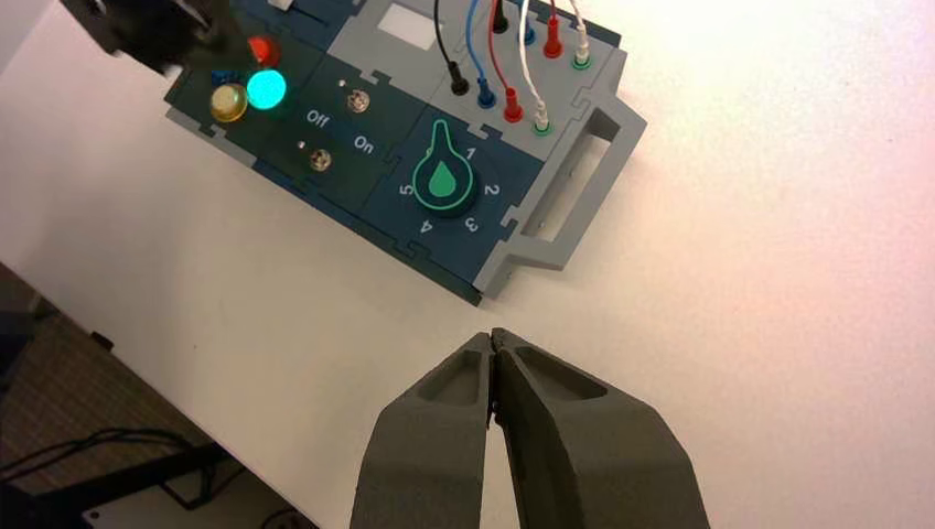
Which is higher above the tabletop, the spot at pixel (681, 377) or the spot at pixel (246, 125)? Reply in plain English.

It's the spot at pixel (246, 125).

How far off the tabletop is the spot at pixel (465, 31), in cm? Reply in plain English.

Its height is 8.8 cm.

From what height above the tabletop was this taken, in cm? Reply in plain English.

It's 40.1 cm up.

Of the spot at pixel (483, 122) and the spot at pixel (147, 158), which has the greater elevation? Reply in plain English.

It's the spot at pixel (483, 122).

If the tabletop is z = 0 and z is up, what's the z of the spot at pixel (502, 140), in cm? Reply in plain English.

Its height is 8.7 cm.

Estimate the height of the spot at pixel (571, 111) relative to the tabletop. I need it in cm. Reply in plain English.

Its height is 8.7 cm.

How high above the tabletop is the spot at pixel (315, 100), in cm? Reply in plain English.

It's 8.7 cm up.

